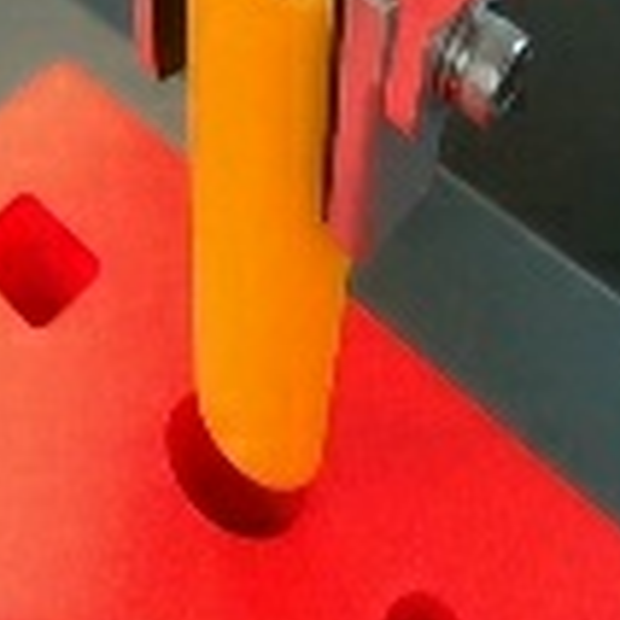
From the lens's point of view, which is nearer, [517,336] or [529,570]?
[529,570]

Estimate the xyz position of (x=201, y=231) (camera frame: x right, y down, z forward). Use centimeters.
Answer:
(-1.9, -1.0, 15.8)

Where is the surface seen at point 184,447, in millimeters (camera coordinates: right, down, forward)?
(-32, 26, 229)

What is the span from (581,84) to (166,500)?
16.8 centimetres

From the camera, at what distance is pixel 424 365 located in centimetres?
23.1

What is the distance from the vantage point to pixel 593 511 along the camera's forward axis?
213 millimetres

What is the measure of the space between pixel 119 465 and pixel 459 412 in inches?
3.22

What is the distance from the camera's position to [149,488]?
0.210 meters

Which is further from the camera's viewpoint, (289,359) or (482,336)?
(482,336)

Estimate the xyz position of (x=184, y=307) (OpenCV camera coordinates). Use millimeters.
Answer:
(-33, -1, 237)

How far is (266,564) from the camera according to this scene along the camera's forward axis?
0.662ft

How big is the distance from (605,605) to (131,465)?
10.7 cm

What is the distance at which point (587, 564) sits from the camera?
0.206 meters

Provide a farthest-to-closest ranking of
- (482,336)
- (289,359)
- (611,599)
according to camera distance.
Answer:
(482,336)
(611,599)
(289,359)

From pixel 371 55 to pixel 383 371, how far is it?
120mm

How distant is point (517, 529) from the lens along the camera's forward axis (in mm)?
209

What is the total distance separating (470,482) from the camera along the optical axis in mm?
215

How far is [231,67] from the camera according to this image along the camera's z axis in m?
0.131

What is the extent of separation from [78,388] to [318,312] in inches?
3.36

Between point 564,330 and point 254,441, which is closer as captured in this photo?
point 254,441

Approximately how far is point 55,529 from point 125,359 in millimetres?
39

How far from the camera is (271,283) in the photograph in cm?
15.5

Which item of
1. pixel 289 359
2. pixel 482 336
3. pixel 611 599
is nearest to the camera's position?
pixel 289 359
